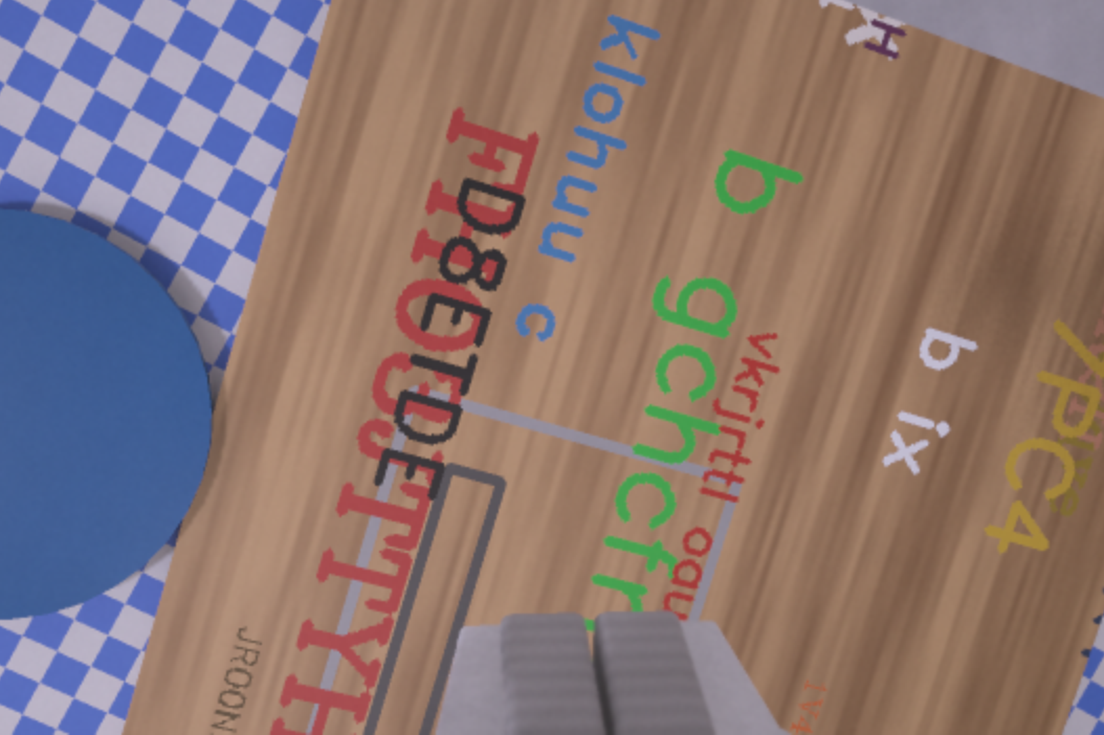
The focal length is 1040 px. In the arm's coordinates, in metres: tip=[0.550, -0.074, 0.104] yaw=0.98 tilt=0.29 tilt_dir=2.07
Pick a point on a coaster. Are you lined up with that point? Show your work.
Coaster: pixel (1, 413)
Spot straight below the gripper: (430, 415)
Error right in the image ≈ -0.095 m
Error up in the image ≈ 0.006 m
Image right, in the arm's axes = (cos(yaw), sin(yaw)) = (cos(0.98), sin(0.98)) = (0.557, 0.830)
Image up, in the arm's axes = (-sin(yaw), cos(yaw)) = (-0.830, 0.557)
Move = error right × image right + error up × image up = -0.095 × (0.557, 0.830) + 0.006 × (-0.830, 0.557) = (-0.058, -0.076) m
Goal = tip + move = (0.550, -0.074) + (-0.058, -0.076) = (0.492, -0.150) m
Length of the move = √((-0.058)² + (-0.076)²) = 0.096 m
Lined up (within 0.02 m)? 0.096 ≥ 0.02, so no
